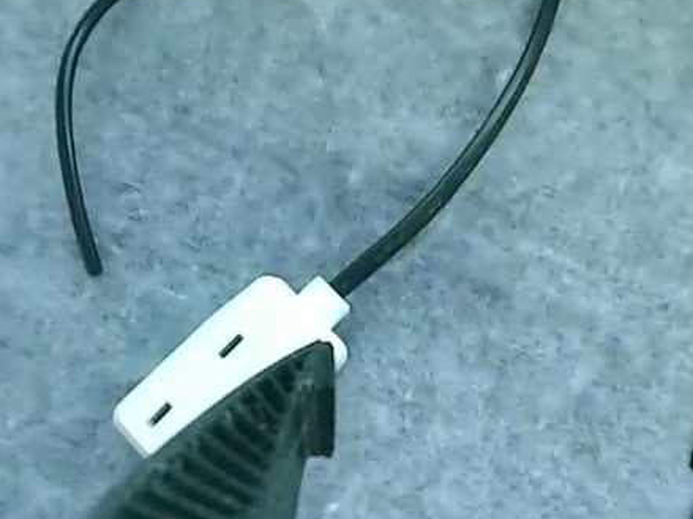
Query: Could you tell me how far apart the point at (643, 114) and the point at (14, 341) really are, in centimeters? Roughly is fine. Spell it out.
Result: eighteen centimetres
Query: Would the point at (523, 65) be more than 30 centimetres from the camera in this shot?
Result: no
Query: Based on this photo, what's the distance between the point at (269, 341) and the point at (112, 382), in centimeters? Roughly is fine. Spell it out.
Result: five centimetres
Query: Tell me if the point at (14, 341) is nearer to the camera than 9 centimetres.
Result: no
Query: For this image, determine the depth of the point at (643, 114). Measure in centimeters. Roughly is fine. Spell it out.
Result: nineteen centimetres
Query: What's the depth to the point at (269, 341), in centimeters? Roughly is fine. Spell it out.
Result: seventeen centimetres
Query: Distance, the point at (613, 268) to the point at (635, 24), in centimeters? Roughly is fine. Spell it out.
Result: seven centimetres
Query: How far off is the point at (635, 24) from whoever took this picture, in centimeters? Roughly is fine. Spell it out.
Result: nineteen centimetres
